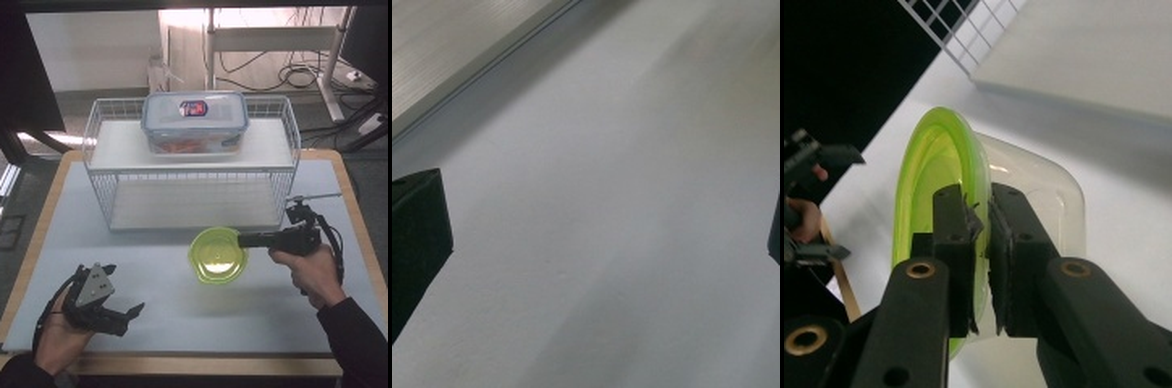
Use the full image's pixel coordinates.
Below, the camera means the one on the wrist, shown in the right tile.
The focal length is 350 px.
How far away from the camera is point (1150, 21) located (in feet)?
0.880

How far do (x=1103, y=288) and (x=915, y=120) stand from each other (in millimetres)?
424

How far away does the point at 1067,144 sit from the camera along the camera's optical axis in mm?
280

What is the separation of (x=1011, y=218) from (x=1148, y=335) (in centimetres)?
4.1

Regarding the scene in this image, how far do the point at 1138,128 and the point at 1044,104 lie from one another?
0.305 feet

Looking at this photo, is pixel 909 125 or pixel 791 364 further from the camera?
pixel 909 125

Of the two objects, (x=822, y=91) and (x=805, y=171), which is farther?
(x=822, y=91)

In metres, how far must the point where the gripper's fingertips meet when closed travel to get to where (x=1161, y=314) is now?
0.133

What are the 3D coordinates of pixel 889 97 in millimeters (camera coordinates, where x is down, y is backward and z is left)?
(-335, -1199, 308)

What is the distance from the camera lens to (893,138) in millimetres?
479

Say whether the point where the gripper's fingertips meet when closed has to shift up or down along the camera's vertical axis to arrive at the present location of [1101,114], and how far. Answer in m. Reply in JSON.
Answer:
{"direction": "up", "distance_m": 0.067}

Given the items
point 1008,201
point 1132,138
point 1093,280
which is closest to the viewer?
point 1093,280

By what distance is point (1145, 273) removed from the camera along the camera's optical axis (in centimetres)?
20.2

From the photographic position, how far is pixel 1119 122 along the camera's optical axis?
26.0cm

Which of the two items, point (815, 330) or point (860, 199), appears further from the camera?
point (860, 199)

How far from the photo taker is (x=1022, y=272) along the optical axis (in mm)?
80

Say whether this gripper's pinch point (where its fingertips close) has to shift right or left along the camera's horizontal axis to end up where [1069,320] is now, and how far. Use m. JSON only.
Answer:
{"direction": "right", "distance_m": 0.018}

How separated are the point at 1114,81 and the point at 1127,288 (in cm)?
14.6

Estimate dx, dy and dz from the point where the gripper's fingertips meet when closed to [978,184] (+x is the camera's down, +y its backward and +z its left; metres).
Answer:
(-0.009, -0.001, -0.002)

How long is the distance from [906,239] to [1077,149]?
146 mm

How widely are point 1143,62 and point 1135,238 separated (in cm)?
12.6

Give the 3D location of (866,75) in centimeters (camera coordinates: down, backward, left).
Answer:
(-39.9, -114.6, 37.2)

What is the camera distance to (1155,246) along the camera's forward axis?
20.6 cm

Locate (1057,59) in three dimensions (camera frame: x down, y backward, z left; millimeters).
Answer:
(-118, -314, -69)

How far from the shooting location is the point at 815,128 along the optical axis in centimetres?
112.3

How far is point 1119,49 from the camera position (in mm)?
275

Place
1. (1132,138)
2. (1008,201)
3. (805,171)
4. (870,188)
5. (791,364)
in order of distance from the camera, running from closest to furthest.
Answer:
(791,364) < (1008,201) < (1132,138) < (805,171) < (870,188)
